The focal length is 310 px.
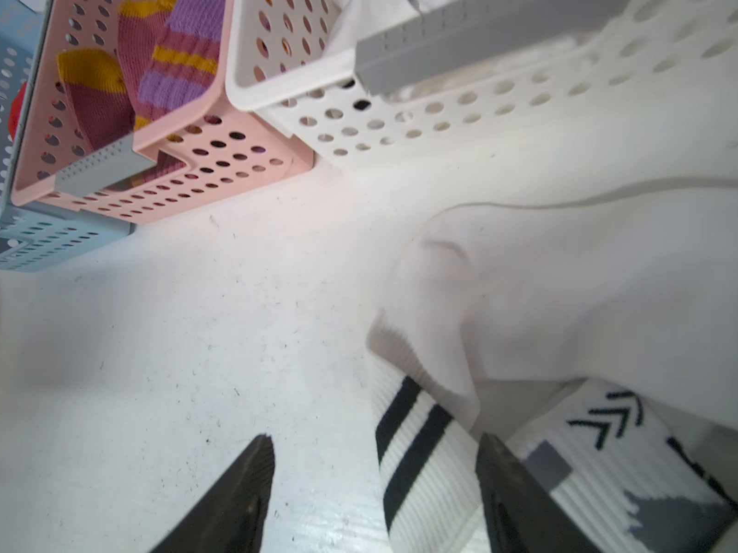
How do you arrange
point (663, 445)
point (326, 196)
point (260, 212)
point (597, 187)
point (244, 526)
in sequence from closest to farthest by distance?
1. point (244, 526)
2. point (663, 445)
3. point (597, 187)
4. point (326, 196)
5. point (260, 212)

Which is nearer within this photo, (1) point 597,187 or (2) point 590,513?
(2) point 590,513

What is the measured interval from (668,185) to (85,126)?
385 mm

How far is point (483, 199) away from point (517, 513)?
5.17 inches

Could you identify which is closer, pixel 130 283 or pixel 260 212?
pixel 260 212

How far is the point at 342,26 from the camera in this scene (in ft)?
0.591

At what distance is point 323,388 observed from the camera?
0.606ft

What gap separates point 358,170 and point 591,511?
191mm

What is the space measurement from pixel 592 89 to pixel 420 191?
0.283 feet

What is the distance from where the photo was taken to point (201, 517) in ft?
0.217

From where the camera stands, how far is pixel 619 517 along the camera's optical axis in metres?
0.113

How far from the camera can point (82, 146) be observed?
0.259m

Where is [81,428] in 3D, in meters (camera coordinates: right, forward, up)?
(-0.252, 0.276, -0.124)

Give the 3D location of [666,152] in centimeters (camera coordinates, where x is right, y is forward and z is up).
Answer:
(12.9, 13.2, 5.0)

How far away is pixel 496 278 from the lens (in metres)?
0.151

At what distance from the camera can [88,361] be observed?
0.289 m

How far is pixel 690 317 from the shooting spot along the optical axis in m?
0.119
